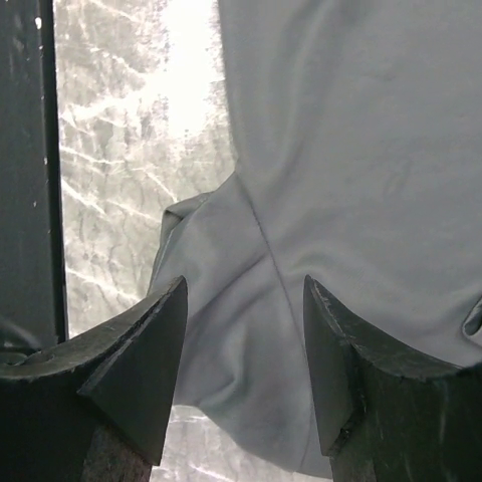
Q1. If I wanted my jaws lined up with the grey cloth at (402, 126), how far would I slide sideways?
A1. right 0.086 meters

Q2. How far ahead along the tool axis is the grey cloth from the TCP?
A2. 0.110 meters

